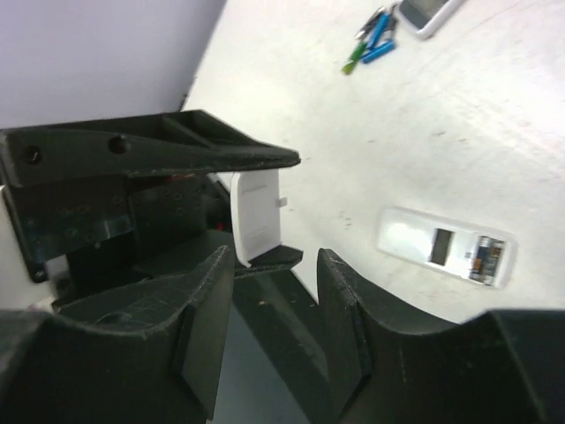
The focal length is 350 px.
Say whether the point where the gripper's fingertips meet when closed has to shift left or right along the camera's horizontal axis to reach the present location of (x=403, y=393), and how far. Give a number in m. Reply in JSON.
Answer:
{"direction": "right", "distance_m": 0.023}

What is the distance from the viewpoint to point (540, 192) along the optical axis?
31.6 centimetres

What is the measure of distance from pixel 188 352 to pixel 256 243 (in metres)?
0.109

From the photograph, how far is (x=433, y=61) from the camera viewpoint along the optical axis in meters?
0.382

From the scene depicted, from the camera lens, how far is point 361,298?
0.289 ft

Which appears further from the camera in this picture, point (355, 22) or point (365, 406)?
point (355, 22)

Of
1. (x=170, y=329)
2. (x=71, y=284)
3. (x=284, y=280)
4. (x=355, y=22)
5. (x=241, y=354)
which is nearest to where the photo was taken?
(x=170, y=329)

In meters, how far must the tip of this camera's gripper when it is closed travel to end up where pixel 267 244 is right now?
0.041

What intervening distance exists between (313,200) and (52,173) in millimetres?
372

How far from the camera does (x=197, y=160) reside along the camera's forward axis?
160 mm

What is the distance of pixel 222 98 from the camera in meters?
0.633

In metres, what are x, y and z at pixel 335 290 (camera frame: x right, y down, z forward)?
(0.016, 0.022, 0.098)

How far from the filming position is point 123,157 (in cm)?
15.6

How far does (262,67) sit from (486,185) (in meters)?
0.382

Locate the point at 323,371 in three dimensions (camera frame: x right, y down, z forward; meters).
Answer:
(0.058, 0.219, 0.472)

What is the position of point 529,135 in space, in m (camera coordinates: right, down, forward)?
(0.233, -0.070, 0.322)

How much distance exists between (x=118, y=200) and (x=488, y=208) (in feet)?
1.097

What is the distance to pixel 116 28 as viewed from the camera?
60.8 cm

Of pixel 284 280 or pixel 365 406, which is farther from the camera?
pixel 284 280

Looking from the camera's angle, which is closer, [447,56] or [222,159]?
[222,159]

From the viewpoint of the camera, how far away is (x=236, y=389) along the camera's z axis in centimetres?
59.4

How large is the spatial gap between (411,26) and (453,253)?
0.252m

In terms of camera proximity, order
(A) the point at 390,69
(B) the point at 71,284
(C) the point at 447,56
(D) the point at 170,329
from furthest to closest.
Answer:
(A) the point at 390,69 > (C) the point at 447,56 > (B) the point at 71,284 > (D) the point at 170,329

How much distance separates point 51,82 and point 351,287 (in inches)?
27.74

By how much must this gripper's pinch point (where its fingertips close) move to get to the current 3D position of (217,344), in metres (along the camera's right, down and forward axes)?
(-0.017, 0.024, -0.039)

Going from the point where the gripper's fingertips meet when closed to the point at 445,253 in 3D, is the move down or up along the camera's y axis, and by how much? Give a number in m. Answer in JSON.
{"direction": "down", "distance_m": 0.027}

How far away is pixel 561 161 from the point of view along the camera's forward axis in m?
0.306
